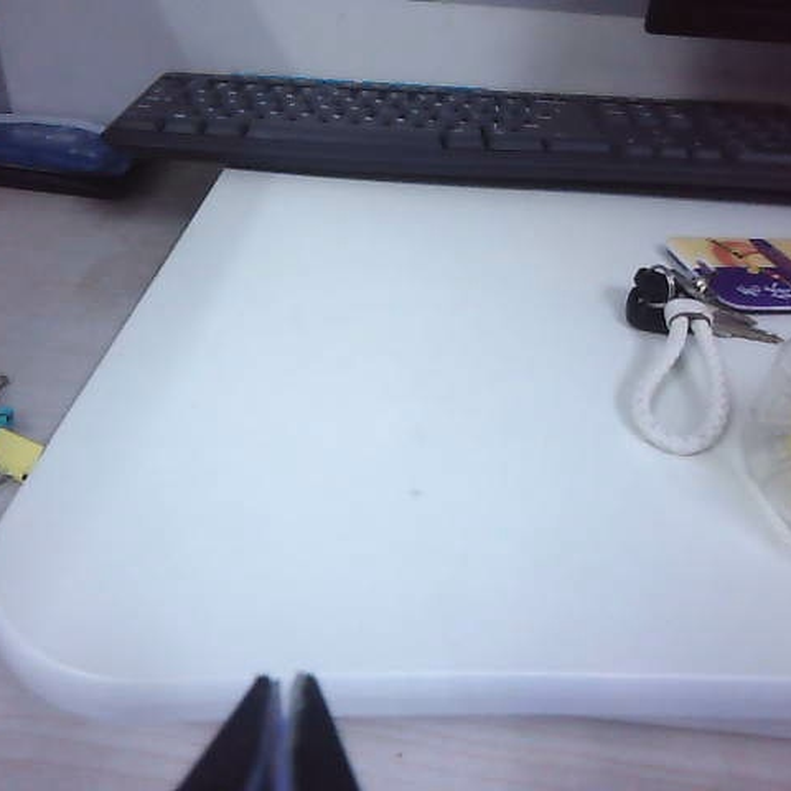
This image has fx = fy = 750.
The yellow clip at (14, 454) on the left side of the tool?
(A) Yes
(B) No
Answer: A
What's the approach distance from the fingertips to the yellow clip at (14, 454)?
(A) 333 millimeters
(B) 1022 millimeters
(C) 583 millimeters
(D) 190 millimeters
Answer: D
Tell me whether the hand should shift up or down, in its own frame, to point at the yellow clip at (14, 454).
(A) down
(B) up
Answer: A
